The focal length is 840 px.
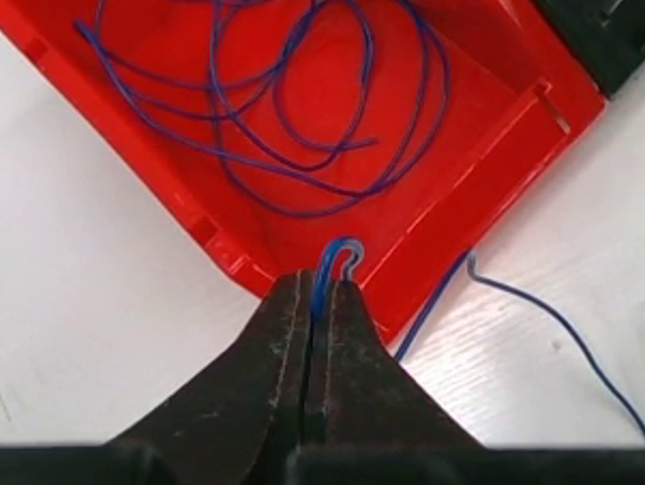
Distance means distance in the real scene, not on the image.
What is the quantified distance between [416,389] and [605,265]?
21.4 cm

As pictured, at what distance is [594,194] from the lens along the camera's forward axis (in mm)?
293

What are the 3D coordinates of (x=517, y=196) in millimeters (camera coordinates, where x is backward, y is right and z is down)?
(-274, 64, -15)

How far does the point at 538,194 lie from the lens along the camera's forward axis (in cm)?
29.9

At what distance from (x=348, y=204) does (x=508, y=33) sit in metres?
0.10

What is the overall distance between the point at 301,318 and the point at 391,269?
149 mm

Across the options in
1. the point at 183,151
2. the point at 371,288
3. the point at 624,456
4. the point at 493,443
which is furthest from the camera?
the point at 183,151

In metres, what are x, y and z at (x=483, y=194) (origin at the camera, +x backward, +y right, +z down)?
(-0.268, 0.052, -0.016)

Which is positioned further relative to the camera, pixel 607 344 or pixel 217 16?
pixel 217 16

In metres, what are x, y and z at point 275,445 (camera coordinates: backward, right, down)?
(-0.078, -0.004, 0.018)

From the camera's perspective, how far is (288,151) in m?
0.33

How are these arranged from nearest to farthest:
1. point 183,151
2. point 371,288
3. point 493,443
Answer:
point 371,288 → point 493,443 → point 183,151

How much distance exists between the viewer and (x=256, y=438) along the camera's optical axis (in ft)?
0.26

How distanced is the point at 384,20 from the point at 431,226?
0.326 feet

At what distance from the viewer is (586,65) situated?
260 millimetres

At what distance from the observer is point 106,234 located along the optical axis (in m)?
0.35

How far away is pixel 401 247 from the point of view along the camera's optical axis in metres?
0.27

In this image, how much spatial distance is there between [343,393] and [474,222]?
18.6 centimetres

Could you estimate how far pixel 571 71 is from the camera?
0.26 meters

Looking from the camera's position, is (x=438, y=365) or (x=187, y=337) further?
(x=187, y=337)

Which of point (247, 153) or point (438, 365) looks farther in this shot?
point (247, 153)

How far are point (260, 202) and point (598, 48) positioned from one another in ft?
0.45

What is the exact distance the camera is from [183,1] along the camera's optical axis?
340 mm
